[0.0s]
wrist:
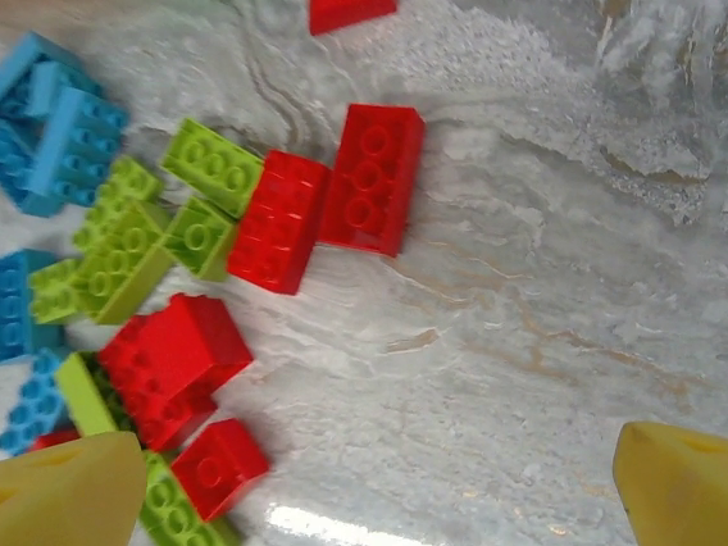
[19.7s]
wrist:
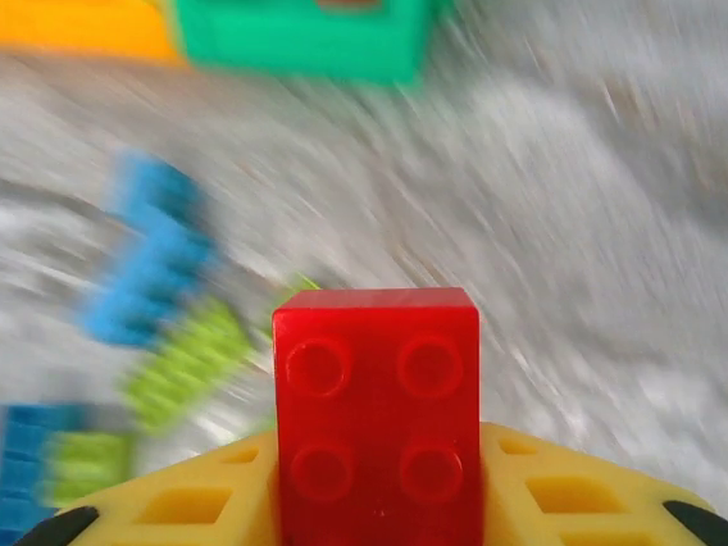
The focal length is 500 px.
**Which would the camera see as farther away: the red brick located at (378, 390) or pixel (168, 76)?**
pixel (168, 76)

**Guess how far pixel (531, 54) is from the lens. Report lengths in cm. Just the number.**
22.9

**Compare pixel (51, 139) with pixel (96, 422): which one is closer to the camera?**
pixel (96, 422)

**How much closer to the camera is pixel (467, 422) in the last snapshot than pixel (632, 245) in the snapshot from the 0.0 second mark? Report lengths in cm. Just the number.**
11.7

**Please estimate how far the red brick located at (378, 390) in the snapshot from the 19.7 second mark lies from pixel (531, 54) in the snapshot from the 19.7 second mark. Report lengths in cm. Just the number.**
20.8

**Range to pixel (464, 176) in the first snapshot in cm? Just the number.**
22.2

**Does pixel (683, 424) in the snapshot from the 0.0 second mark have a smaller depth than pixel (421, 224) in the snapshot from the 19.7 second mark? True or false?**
True.

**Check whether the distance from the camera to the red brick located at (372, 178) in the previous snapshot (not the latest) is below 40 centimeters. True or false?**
True.

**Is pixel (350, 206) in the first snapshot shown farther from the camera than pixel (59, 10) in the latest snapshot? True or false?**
False.

